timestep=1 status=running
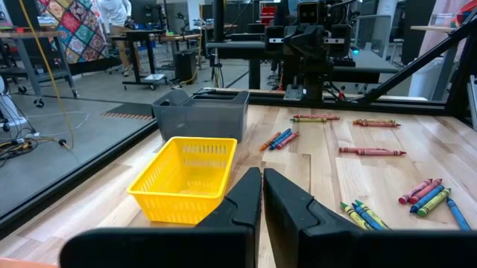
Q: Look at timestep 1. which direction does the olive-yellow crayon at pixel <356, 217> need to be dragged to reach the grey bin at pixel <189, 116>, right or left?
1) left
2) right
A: 1
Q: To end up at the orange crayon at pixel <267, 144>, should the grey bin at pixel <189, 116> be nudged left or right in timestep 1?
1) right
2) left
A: 1
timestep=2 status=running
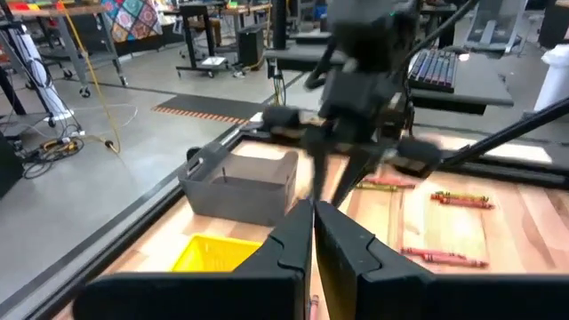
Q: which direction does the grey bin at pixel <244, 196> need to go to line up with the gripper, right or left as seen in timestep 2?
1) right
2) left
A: 1
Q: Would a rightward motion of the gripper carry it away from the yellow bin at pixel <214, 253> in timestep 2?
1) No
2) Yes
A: 2
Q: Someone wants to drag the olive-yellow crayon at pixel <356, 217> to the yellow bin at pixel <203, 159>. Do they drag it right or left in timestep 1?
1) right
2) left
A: 2
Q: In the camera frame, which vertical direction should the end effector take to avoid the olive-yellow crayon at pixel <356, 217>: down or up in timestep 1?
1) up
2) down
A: 1
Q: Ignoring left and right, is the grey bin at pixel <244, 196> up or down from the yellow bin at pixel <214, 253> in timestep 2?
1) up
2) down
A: 1
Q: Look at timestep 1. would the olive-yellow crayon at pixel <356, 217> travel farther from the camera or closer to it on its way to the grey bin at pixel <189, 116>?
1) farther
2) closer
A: 1
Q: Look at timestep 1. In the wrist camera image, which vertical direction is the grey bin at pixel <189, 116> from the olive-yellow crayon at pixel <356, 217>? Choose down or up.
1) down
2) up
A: 2
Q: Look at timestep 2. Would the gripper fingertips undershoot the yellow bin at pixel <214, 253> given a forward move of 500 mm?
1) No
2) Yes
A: 1
